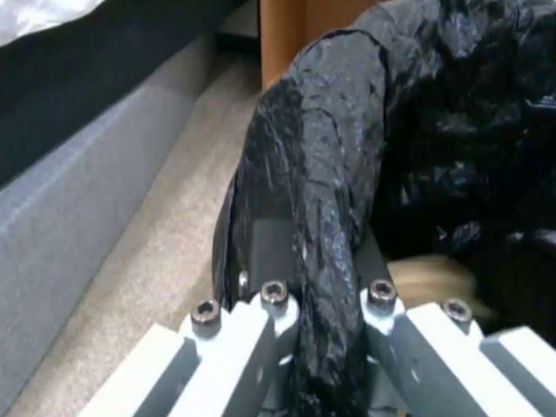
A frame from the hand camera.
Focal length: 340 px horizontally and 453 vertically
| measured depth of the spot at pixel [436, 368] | 7 cm. |
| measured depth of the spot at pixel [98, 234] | 55 cm. |
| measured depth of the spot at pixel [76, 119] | 47 cm. |
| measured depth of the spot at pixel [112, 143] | 55 cm. |
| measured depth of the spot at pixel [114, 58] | 52 cm. |
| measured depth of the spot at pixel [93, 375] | 47 cm. |
